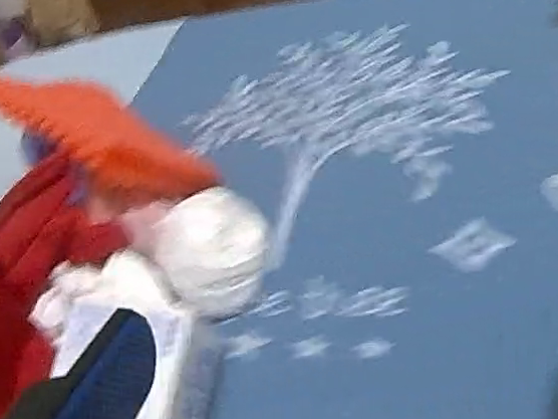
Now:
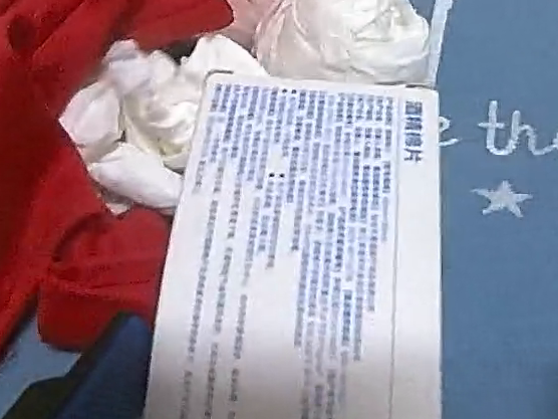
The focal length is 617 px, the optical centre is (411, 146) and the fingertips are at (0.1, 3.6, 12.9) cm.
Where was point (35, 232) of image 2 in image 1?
[21, 384]
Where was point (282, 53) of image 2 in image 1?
[167, 259]
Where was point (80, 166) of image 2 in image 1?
[44, 342]
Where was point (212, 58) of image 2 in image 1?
[120, 268]
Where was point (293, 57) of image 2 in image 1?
[173, 262]
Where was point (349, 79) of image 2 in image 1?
[204, 278]
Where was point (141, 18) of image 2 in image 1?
[73, 246]
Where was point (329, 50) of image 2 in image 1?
[188, 260]
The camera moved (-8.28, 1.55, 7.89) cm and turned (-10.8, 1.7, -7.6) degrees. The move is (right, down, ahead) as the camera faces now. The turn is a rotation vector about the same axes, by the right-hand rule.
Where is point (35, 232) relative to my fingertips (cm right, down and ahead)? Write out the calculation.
Match in image 1: (21, 384)
Lens distortion: too large to triangulate
Estimated depth ≈ 14.0 cm
Right of the camera ≈ -9.9 cm
Down from the camera ≈ 2.3 cm
From the fingertips = (right, down, depth) - fingertips = (-9.9, 2.3, 14.0) - (0.1, 3.6, 12.9) = (-10.0, -1.3, 1.1) cm
Between the fingers? no
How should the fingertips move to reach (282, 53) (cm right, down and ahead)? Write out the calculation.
Match in image 1: (167, 259)
Lens distortion: too large to triangulate
Estimated depth ≈ 18.0 cm
Right of the camera = (x - centre x) * depth / focal length = (282 - 411) * 18.0 / 617 = -3.8 cm
Down from the camera = (y - centre y) * depth / focal length = (53 - 146) * 18.0 / 617 = -2.7 cm
From the fingertips = (right, down, depth) - fingertips = (-3.8, -2.7, 18.0) - (0.1, 3.6, 12.9) = (-3.9, -6.3, 5.1) cm
Between the fingers? no
